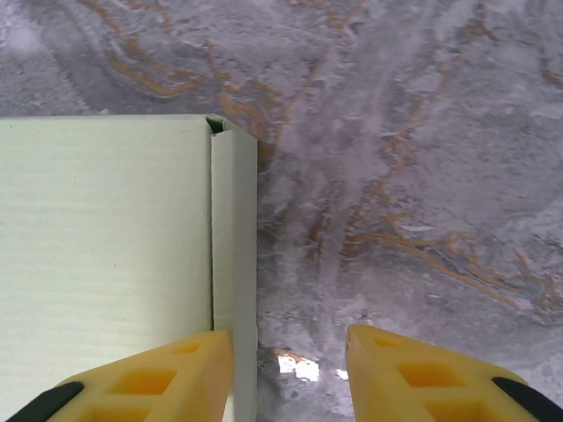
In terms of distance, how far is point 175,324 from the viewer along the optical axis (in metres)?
0.09

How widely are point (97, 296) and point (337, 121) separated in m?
0.09

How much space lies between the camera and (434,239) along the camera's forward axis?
0.12 metres

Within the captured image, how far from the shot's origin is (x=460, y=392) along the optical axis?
5.8 centimetres

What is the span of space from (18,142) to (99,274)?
0.04 meters

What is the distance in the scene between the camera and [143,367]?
0.07m

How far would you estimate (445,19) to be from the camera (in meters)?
0.11

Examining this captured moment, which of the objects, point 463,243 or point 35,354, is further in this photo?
point 463,243

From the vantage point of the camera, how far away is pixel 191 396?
6.3 centimetres

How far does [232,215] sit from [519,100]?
0.336 feet

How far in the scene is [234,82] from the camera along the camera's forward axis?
123 millimetres

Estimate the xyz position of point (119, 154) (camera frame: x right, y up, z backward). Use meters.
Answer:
(-0.041, 0.014, -0.088)

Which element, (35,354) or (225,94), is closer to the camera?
(35,354)

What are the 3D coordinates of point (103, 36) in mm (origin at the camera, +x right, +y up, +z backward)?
(-65, 64, -126)

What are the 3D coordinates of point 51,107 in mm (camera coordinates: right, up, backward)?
(-88, 40, -131)

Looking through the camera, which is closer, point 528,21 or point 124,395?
point 124,395

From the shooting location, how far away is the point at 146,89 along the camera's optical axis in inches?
4.99

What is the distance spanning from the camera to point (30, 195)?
0.09 m

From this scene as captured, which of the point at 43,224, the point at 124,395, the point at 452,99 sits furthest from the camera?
the point at 452,99

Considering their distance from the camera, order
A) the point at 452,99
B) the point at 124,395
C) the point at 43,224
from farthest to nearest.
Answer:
the point at 452,99 → the point at 43,224 → the point at 124,395

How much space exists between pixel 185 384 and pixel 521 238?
11.8 cm

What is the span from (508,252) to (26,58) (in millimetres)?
191

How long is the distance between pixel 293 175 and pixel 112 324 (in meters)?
0.07
